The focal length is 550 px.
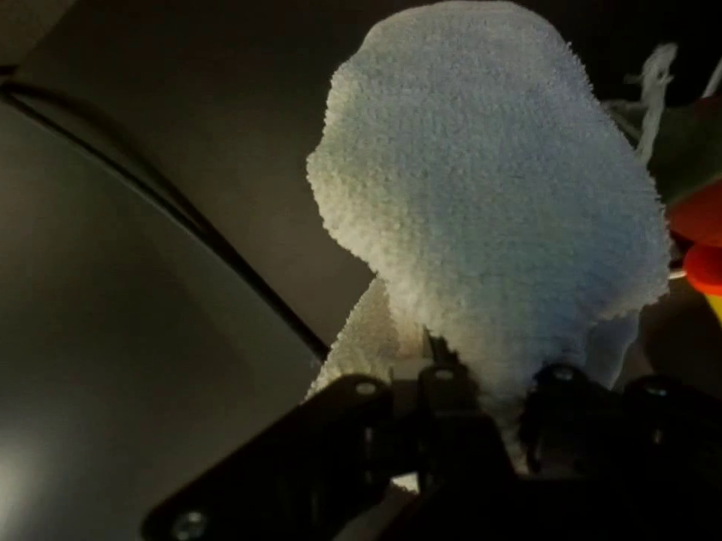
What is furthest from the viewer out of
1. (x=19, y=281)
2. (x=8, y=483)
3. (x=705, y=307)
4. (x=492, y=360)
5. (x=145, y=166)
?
(x=8, y=483)

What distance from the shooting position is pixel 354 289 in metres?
0.411

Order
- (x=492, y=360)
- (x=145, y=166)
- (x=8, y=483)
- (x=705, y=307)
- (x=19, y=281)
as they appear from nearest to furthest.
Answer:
(x=492, y=360), (x=705, y=307), (x=145, y=166), (x=19, y=281), (x=8, y=483)

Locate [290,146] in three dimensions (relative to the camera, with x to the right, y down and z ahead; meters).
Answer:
(-0.047, -0.084, 0.373)

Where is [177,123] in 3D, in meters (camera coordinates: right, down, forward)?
(-0.129, -0.103, 0.391)

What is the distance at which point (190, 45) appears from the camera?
14.23 inches

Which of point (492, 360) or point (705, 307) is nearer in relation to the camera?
point (492, 360)

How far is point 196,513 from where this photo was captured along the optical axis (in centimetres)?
8.2

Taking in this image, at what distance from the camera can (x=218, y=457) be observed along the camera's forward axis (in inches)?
21.41

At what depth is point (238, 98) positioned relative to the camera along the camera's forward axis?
36.9 centimetres

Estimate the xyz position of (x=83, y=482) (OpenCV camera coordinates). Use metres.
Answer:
(-0.312, 0.239, 0.627)

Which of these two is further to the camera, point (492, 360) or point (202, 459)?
point (202, 459)

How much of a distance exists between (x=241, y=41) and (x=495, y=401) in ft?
0.988

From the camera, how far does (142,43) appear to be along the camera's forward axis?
0.370 m

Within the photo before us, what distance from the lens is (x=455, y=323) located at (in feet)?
0.443

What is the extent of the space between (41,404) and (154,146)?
0.348 metres

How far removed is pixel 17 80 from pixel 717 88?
45.7 cm

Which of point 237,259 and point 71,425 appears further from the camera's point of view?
point 71,425

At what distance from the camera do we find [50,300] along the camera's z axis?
508mm

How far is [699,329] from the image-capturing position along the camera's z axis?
35.0cm

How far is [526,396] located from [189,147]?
1.098 feet

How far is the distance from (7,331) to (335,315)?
0.347m

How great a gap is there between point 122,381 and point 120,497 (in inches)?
7.03
